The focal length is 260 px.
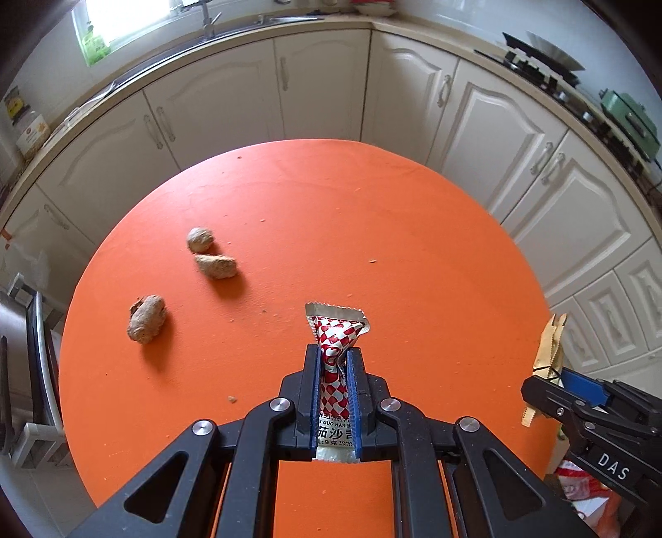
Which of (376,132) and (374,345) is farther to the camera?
(376,132)

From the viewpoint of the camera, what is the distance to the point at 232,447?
6.2cm

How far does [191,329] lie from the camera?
199 mm

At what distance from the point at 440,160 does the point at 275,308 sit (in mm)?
955

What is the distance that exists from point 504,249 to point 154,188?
0.993 m

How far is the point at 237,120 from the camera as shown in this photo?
0.716 m

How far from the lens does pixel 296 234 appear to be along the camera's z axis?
0.812 feet

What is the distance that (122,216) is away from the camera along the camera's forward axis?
0.685m

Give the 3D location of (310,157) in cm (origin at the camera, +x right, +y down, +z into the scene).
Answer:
(-2.6, -15.8, 29.0)

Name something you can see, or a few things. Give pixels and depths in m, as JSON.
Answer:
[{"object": "red-and-white checked sauce packet", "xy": [337, 331], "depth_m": 0.124}, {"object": "orange round table", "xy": [413, 231], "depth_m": 0.267}, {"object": "wrapper", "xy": [548, 343], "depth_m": 0.149}]

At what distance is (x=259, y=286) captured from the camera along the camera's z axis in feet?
0.726

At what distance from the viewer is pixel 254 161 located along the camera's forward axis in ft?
0.943

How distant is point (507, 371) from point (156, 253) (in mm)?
381

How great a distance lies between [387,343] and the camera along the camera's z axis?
221mm

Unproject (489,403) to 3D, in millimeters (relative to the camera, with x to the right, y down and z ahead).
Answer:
(149, 110, 197)

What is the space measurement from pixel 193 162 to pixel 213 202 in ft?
2.274

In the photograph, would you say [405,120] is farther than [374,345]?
Yes

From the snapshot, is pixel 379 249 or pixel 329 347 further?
pixel 379 249
